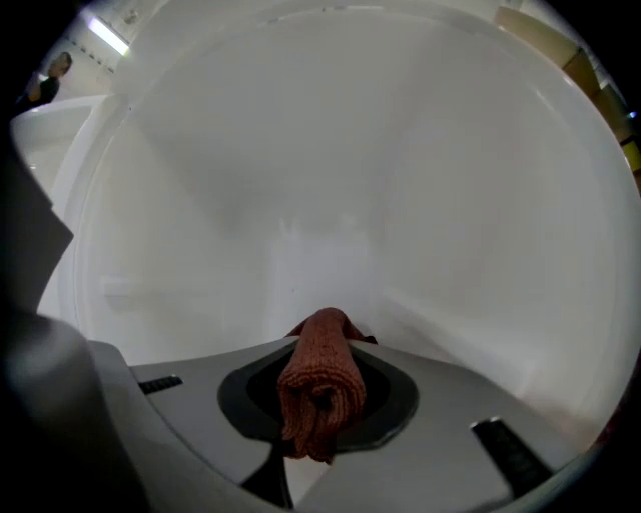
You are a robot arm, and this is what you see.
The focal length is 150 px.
**Question:** distance camera the rolled reddish-brown cloth
Answer in cm. Leave out the unit.
**Answer:** 5.0

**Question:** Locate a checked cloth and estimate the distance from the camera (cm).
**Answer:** not in the image

